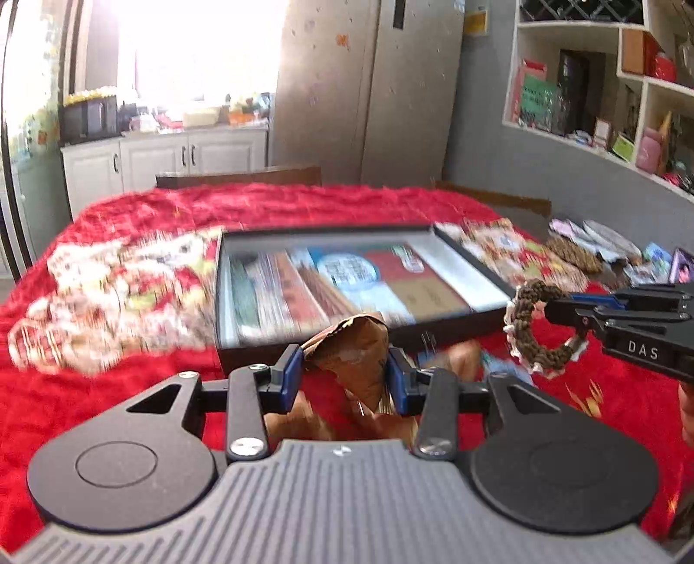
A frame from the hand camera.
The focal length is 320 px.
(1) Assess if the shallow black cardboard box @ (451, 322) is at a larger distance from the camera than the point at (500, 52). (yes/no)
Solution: No.
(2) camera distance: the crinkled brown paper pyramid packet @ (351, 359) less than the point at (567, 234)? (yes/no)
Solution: Yes.
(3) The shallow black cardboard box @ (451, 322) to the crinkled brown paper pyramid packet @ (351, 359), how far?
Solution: Approx. 7.4 inches.
